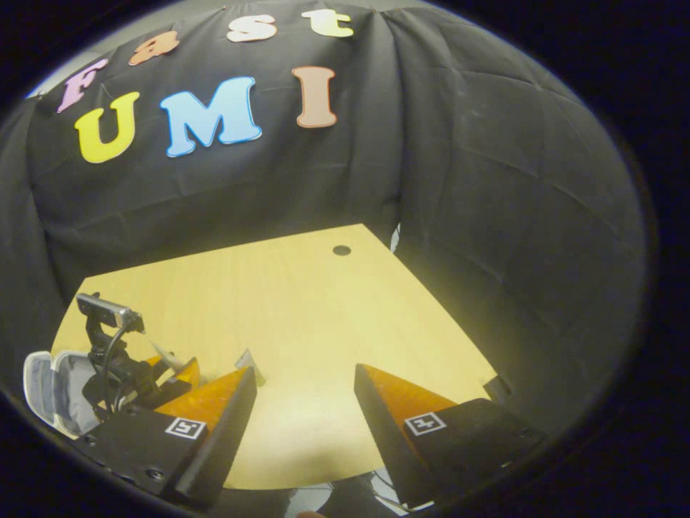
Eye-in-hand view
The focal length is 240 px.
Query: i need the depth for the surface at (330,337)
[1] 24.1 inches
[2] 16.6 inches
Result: 2
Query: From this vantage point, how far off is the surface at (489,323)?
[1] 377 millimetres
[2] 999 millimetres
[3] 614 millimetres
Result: 3
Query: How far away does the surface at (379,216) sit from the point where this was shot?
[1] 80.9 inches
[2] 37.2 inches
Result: 2
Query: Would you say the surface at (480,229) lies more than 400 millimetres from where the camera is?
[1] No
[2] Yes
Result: 2
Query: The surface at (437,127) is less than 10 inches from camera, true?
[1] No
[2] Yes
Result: 1
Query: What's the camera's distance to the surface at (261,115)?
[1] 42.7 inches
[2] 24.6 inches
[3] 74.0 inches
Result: 2
